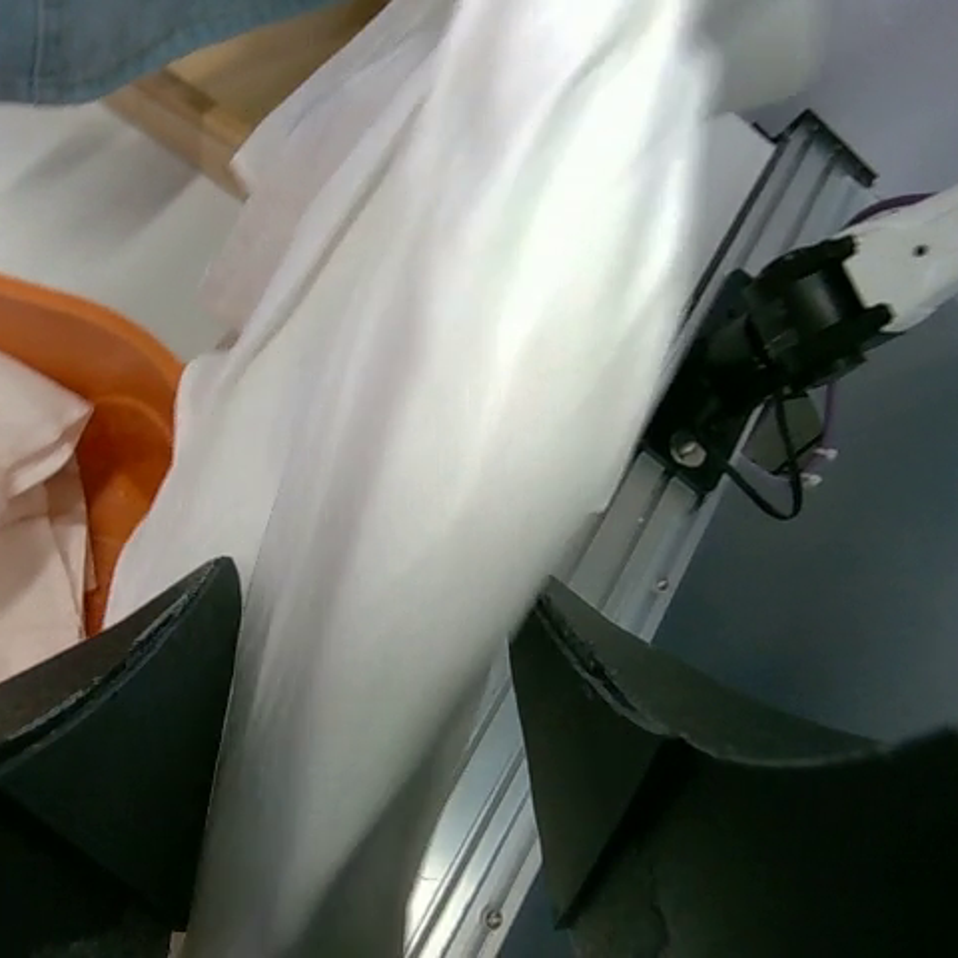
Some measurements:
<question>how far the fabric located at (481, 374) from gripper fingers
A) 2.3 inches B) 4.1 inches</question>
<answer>A</answer>
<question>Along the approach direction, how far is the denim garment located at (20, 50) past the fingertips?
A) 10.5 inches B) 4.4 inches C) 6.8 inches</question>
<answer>A</answer>
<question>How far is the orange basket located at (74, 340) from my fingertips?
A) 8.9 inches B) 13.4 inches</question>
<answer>A</answer>
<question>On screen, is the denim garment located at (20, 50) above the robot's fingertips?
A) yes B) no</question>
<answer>A</answer>
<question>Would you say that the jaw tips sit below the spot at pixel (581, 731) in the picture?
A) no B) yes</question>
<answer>A</answer>
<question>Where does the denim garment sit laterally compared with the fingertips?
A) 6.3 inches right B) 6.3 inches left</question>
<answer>B</answer>
